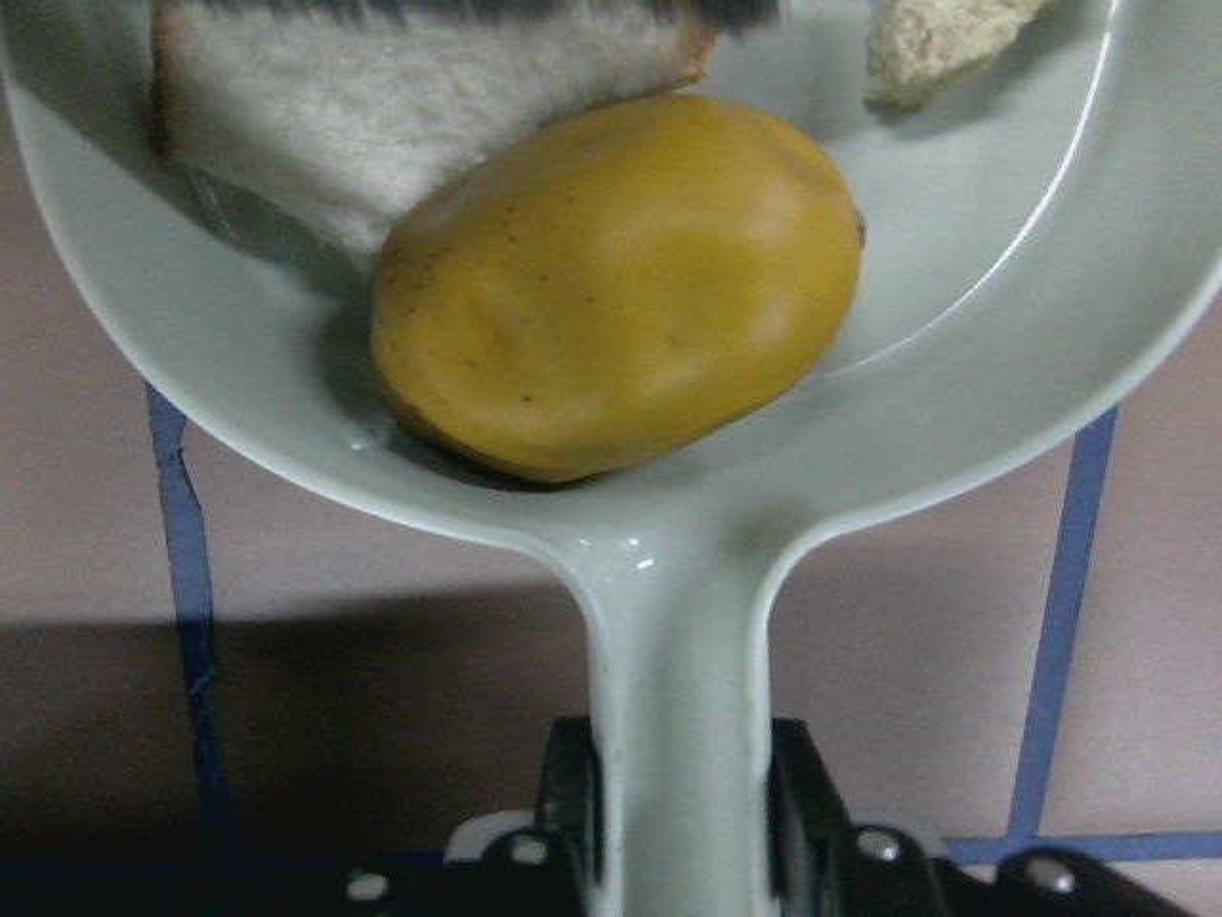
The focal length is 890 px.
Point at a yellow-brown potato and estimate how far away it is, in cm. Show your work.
Pixel: (631, 277)
Opposite edges: (387, 400), (839, 174)
Apparent size = √((839 − 387)² + (400 − 174)²) = 505 px
Real size ≈ 9.4 cm
Distance = focal length × real size / apparent size = 890 × 9.4 / 505 = 16.6 cm
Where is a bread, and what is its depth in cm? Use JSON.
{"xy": [316, 113], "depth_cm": 17.7}
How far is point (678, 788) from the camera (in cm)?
14.2
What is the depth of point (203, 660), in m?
0.243
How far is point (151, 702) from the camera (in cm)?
24.6
